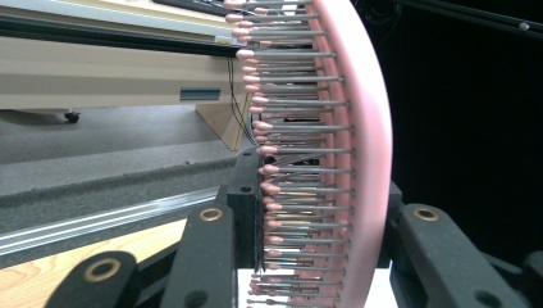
Prompt: Which lies at a shorter distance from the camera: pixel column 188, row 141 or pixel column 13, row 191? Tell me briefly.
Response: Pixel column 13, row 191, it seems.

Prompt: Camera-to-pixel column 209, row 81 range (m)? Tell me briefly.
Response: The depth is 1.42 m.

Prompt: how far is pixel column 13, row 191 from pixel column 231, row 49 in real life
Give it in m. Tell me briefly.
Response: Best guess: 1.04 m.

Prompt: What's the camera depth reading for pixel column 108, row 128 (m)? Tell me briefly.
Response: That's 1.63 m.

Prompt: Estimate the real-world distance between pixel column 209, row 81 and pixel column 188, row 141. Give it in m. Tell me briefly.
Response: ~0.47 m

Prompt: Give the depth of pixel column 414, row 231 relative to the camera. Give it in m. Tell me briefly.
Response: Around 0.07 m.

Prompt: Distance of pixel column 231, row 49 from the lens (m)? Tell me briefly.
Response: 1.02 m.

Prompt: From this vantage point, how far off is pixel column 62, row 116 (m)? Tell me briefly.
Response: The depth is 1.61 m.

